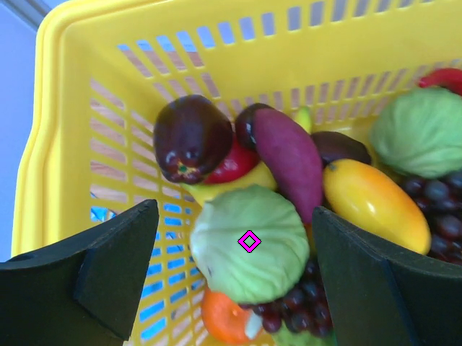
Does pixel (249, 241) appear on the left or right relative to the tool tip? right
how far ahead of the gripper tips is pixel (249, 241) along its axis 15 mm
